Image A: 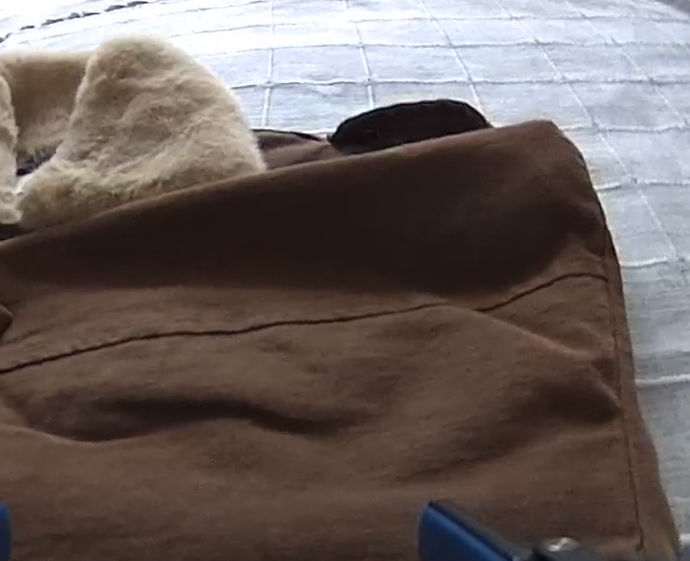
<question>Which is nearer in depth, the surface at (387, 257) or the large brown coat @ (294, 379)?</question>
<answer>large brown coat @ (294, 379)</answer>
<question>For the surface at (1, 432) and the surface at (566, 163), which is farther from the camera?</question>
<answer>surface at (566, 163)</answer>
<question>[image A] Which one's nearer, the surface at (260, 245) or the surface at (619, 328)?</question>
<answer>surface at (619, 328)</answer>
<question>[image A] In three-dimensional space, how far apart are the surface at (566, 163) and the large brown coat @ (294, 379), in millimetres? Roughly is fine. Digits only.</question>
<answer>147</answer>
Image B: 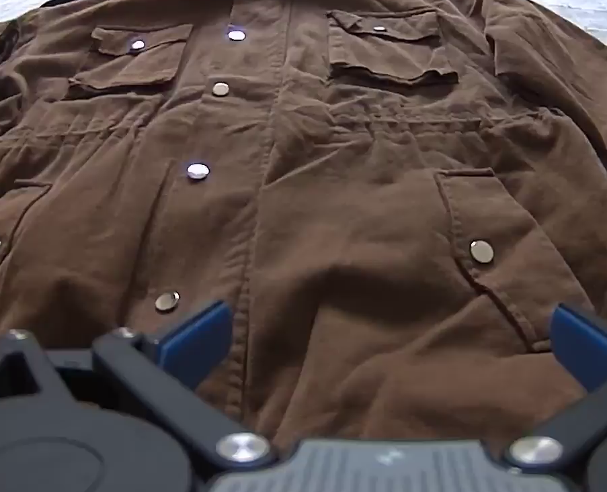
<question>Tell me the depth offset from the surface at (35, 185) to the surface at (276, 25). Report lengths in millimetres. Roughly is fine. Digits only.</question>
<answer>148</answer>
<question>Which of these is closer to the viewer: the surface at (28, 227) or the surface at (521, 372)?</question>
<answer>surface at (521, 372)</answer>
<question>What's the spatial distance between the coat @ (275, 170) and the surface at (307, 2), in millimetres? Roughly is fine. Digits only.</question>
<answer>300</answer>
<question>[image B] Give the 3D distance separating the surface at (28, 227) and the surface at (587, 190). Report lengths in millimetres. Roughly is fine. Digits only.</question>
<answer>376</answer>
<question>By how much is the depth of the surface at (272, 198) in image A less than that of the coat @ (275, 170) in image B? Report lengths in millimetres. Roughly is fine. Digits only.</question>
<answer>65</answer>
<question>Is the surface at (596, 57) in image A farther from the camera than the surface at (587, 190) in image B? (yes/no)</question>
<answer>Yes.</answer>
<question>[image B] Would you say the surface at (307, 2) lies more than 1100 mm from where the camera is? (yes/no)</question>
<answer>No.</answer>
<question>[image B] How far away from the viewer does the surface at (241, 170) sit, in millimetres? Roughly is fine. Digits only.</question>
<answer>356</answer>
